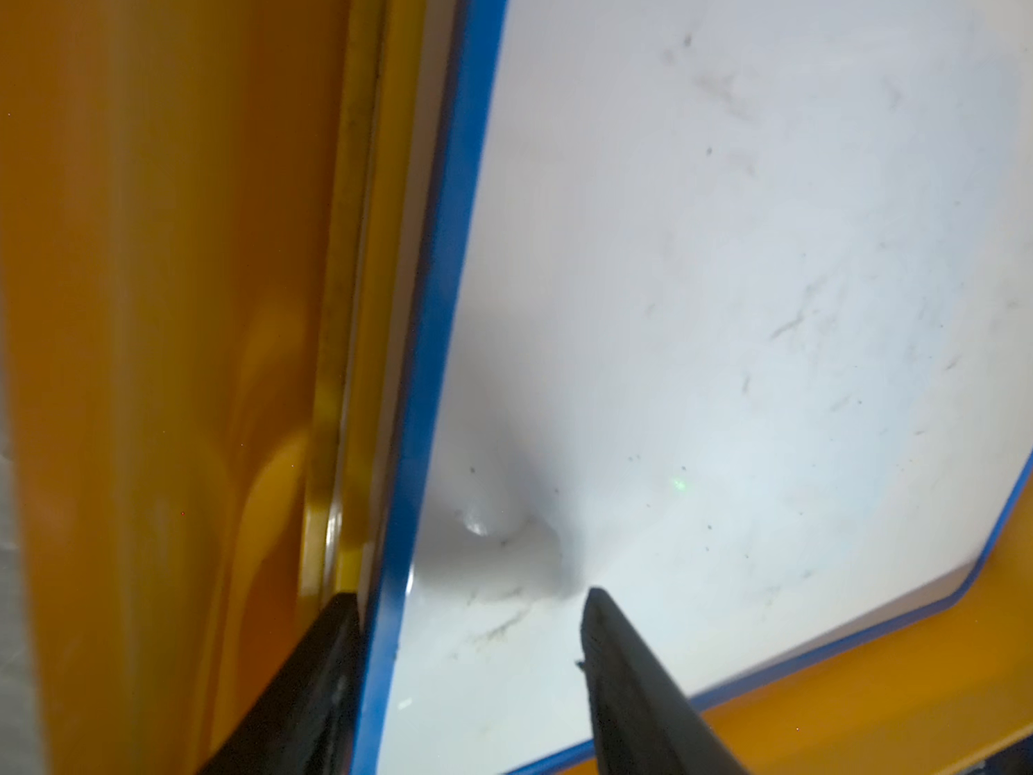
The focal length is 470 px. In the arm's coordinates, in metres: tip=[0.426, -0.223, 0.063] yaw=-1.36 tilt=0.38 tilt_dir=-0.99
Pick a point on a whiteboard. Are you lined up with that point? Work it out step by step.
Whiteboard: at (793, 267)
Where the gripper would land: (451, 567)
Gap right in the image ≈ 0.068 m
Gap up in the image ≈ 0.063 m
Image right, in the arm's axes = (cos(yaw), sin(yaw)) = (cos(-1.36), sin(-1.36)) = (0.209, -0.978)
Image up, in the arm's axes = (-sin(yaw), cos(yaw)) = (0.978, 0.209)
Move = gap right × image right + gap up × image up = 0.068 × (0.209, -0.978) + 0.063 × (0.978, 0.209) = (0.076, -0.053) m
Target = tip + move = (0.426, -0.223) + (0.076, -0.053) = (0.502, -0.276) m
Distance to move = √(0.076² + (-0.053)²) = 0.093 m
Lined up (within 0.02 m)? 0.093 ≥ 0.02, so no
